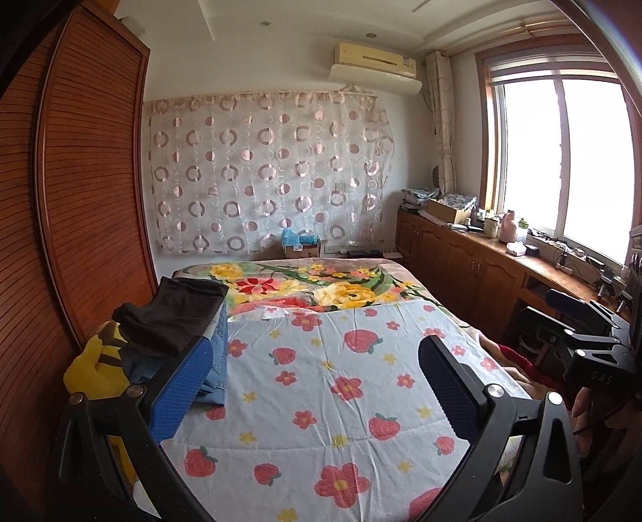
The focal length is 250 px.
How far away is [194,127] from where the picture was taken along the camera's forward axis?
163.1cm

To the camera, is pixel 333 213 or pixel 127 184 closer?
pixel 127 184

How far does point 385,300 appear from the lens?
1141mm

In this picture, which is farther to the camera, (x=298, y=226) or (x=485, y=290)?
(x=298, y=226)

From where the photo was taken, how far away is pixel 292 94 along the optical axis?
5.538 feet

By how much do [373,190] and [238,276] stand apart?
1438 mm

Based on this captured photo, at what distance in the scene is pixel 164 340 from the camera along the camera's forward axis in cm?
27.4

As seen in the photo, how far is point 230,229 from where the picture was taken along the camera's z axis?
79.91 inches

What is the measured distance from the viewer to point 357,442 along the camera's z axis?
28.4 centimetres

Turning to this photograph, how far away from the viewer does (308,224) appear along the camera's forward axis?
215.0 centimetres

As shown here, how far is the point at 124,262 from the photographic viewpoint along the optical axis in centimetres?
87.9

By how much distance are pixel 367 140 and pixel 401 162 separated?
0.395m

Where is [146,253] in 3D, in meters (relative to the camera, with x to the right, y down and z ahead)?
(-0.898, -0.092, 1.108)

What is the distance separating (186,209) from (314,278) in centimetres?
134.5

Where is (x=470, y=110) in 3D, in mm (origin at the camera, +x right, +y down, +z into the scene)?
(1318, -1357, 1462)

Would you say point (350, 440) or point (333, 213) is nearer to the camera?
point (350, 440)

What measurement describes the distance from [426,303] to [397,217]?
1.830 meters

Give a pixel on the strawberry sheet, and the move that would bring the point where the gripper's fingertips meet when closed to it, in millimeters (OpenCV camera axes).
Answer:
[321,381], offset (12, 151, 262)
